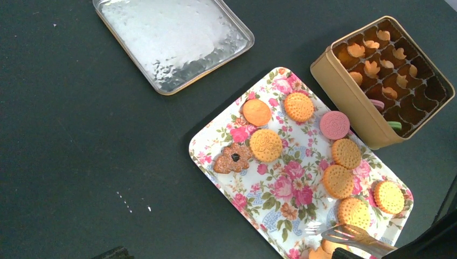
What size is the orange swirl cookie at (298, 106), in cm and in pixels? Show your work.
Physical span ≈ 4.7 cm
Edges: (287, 95), (310, 118)
Span in the image = √((310 - 287)² + (118 - 95)²) = 33 px
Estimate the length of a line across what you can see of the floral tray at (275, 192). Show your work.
Physical span ≈ 21.6 cm
Edges: (231, 103), (336, 217)
Span in the image = √((336 - 231)² + (217 - 103)²) = 155 px
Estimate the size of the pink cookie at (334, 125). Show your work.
Physical span ≈ 4.7 cm
Edges: (319, 125), (350, 125)
Span in the image = 350 - 319 = 31 px
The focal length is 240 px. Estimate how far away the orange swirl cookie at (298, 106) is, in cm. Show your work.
Distance = focal length × physical span / span in the image = 240 × 4.7 / 33 = 34.2 cm
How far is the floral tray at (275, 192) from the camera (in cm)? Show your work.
Distance = focal length × physical span / span in the image = 240 × 21.6 / 155 = 33.4 cm
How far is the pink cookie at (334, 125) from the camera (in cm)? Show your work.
Distance = focal length × physical span / span in the image = 240 × 4.7 / 31 = 36.4 cm
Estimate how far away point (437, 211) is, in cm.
37.5
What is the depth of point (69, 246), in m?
0.246
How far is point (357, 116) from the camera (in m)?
0.366
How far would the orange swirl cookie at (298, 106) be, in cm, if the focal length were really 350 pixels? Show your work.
Distance = focal length × physical span / span in the image = 350 × 4.7 / 33 = 49.8 cm
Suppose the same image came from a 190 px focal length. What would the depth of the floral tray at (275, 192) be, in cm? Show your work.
Distance = focal length × physical span / span in the image = 190 × 21.6 / 155 = 26.5 cm
